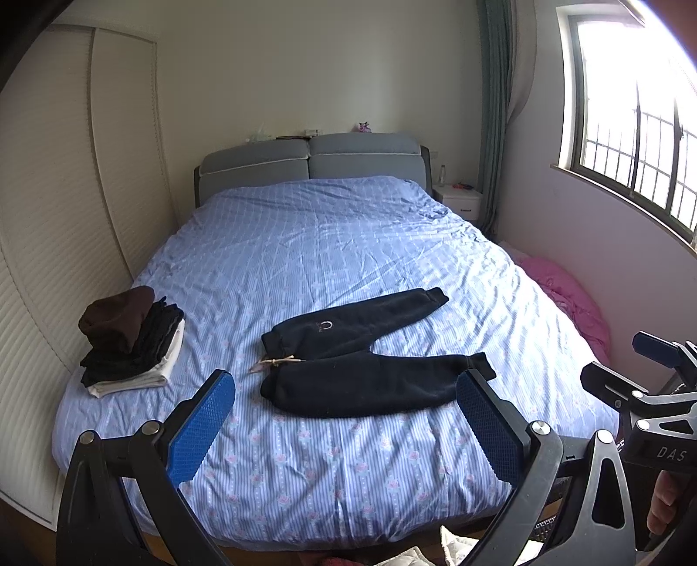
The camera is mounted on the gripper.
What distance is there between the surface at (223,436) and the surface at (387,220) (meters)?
1.17

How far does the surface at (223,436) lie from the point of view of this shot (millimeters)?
456

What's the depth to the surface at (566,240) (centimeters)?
129

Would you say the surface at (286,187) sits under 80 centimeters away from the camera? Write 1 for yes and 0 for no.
0

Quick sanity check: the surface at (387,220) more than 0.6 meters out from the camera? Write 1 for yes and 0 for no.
1

